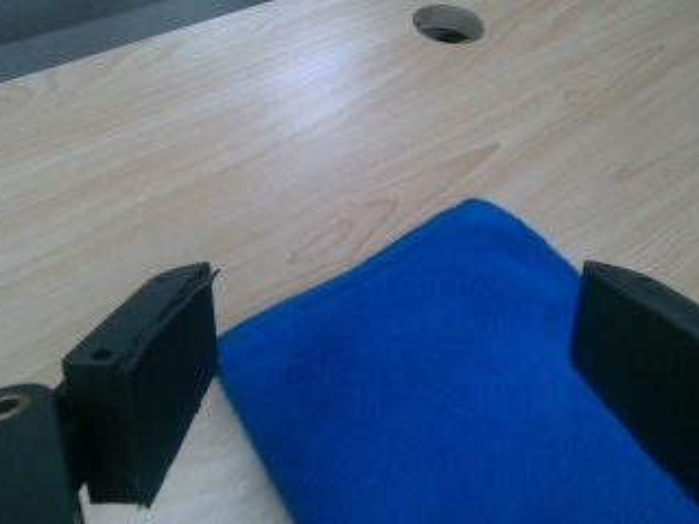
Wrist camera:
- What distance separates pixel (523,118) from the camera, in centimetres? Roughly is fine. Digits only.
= 27
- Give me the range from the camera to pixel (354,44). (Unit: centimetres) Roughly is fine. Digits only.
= 30
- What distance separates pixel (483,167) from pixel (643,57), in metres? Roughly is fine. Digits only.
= 0.17
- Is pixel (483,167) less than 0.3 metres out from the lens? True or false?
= true
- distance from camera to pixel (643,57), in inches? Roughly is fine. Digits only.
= 12
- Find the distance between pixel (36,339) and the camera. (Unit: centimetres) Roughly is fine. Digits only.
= 18
